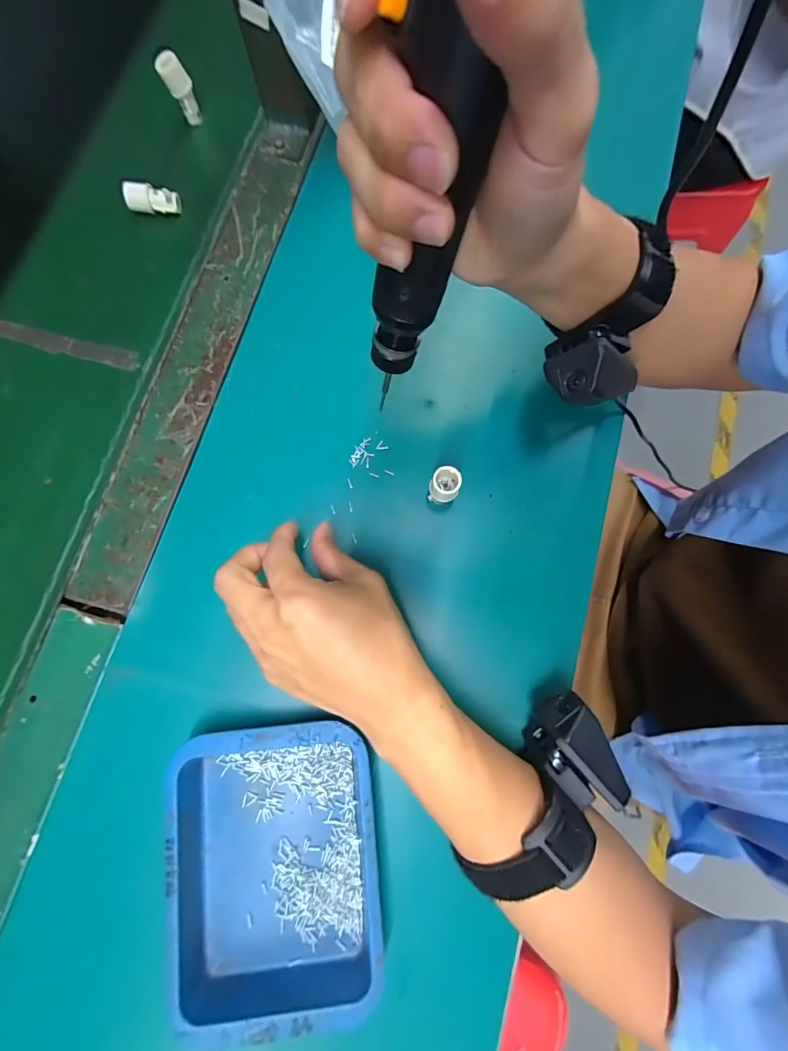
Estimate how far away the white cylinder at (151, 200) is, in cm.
34.1
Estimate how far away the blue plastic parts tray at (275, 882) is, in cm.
23.9
